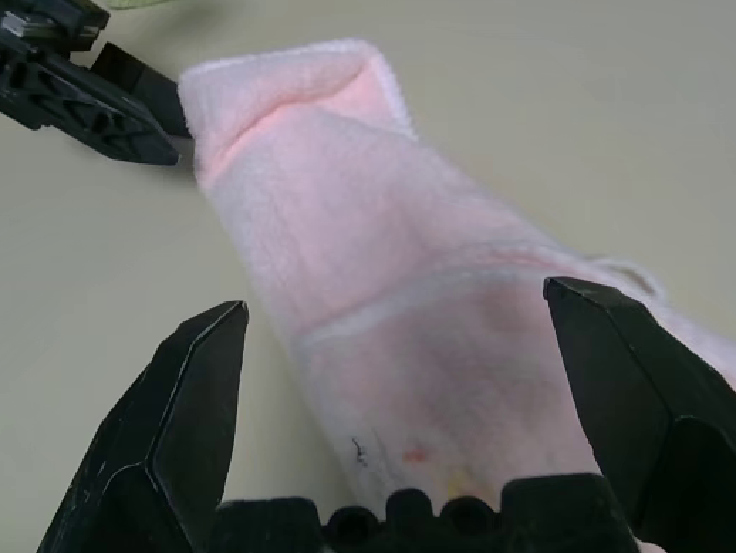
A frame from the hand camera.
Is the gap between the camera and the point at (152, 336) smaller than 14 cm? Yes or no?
no
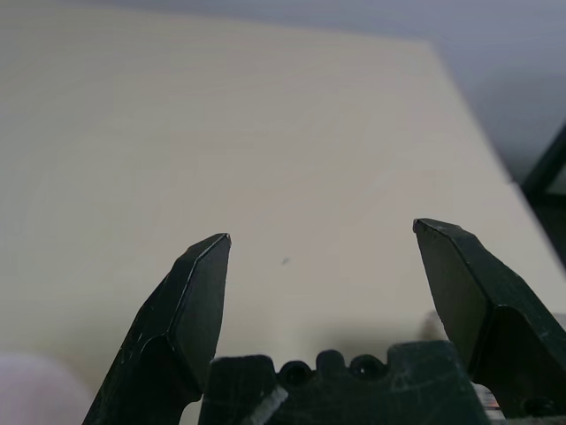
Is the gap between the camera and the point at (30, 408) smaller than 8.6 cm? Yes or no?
no
